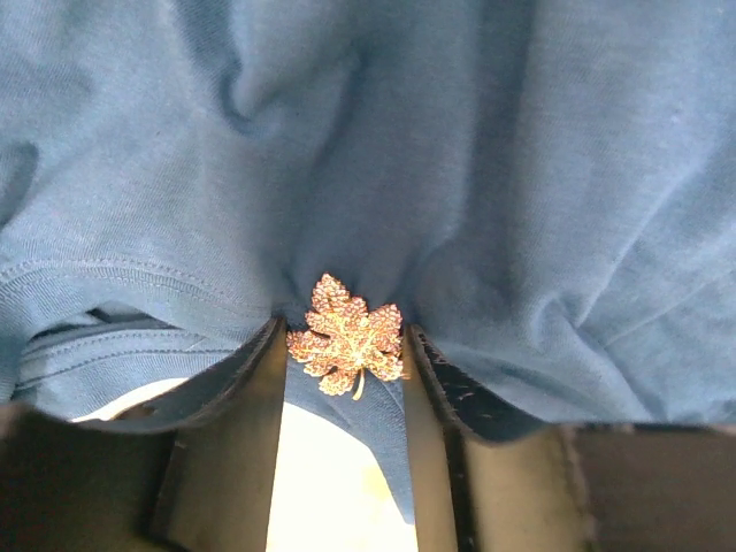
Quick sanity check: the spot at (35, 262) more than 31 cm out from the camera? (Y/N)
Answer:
N
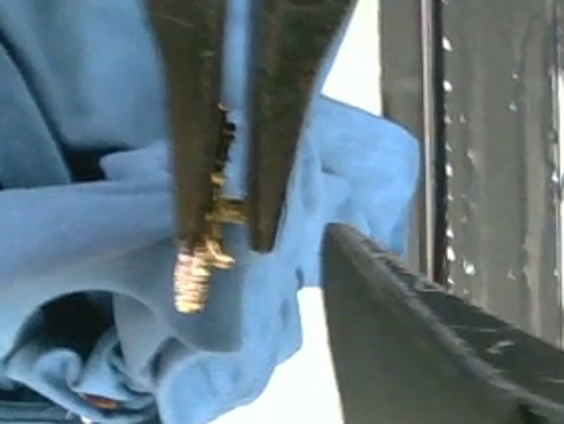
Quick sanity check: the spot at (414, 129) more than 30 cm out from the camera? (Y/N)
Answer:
Y
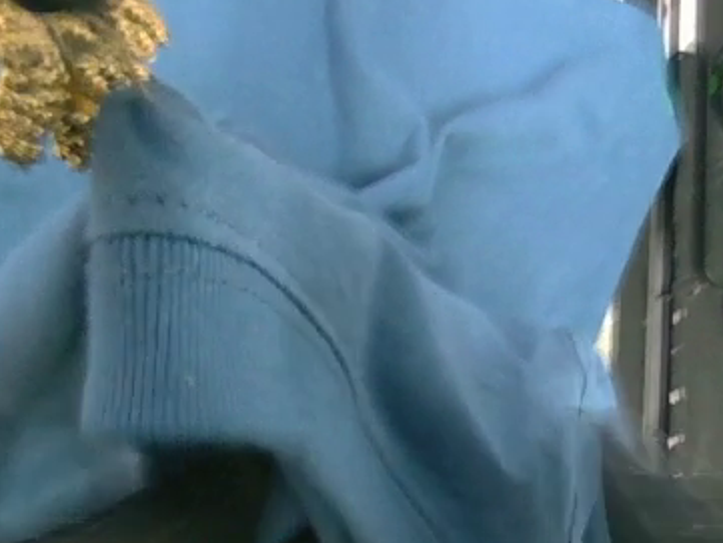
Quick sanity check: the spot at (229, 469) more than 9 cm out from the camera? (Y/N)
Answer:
Y
